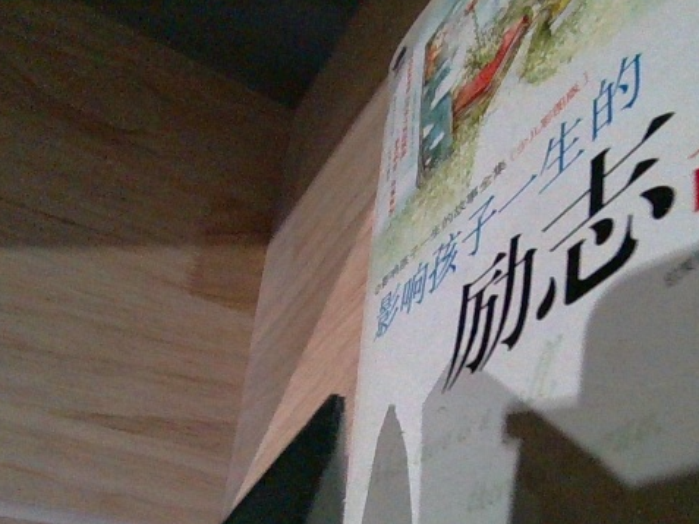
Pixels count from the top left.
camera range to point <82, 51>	15 in
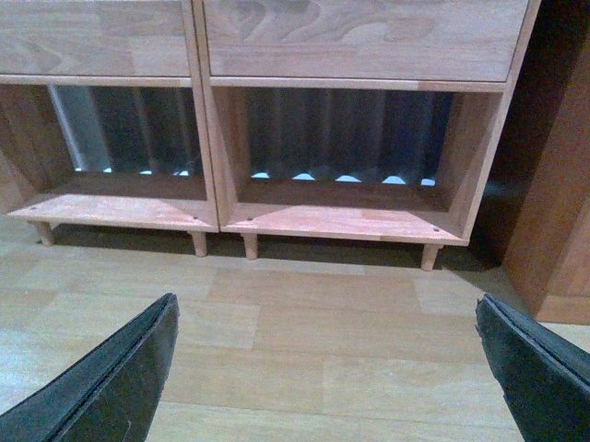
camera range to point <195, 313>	32 in
